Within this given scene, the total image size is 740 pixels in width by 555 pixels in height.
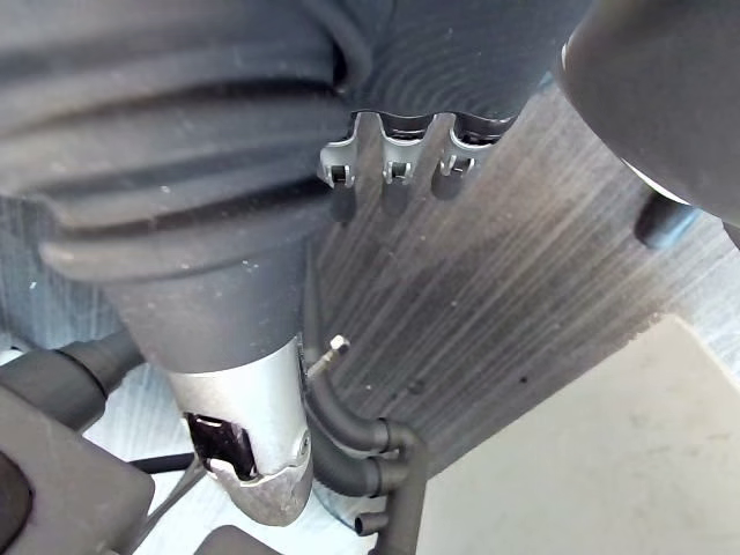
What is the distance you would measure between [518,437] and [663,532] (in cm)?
35.5

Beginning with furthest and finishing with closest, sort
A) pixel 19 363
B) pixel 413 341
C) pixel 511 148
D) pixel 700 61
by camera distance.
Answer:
pixel 413 341 → pixel 511 148 → pixel 19 363 → pixel 700 61

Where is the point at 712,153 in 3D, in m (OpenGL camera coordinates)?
(0.150, 0.059, -0.147)

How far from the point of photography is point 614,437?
567 millimetres

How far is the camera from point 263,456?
0.077 meters

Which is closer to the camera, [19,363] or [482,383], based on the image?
[19,363]

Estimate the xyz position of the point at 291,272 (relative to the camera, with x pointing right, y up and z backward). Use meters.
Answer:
(-0.012, 0.003, -0.062)

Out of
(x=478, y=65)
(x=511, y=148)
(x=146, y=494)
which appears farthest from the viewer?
(x=511, y=148)

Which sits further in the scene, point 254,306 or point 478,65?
point 478,65

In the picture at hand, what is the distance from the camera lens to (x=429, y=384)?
0.827m

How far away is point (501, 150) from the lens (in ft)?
1.831

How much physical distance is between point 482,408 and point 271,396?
84.9 centimetres

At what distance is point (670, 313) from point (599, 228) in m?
0.211

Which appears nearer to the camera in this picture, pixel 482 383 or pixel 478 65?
pixel 478 65

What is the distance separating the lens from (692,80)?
5.38 inches

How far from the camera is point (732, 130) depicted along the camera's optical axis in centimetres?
13.4

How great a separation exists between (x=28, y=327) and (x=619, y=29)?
160.1 centimetres

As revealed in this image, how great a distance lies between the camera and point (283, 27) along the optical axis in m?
0.044

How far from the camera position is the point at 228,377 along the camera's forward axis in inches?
2.55

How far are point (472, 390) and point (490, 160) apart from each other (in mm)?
503

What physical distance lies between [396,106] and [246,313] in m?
0.068

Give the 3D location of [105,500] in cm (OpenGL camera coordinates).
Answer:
(-13.0, -10.6, -17.6)

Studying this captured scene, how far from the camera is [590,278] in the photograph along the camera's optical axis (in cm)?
61.7
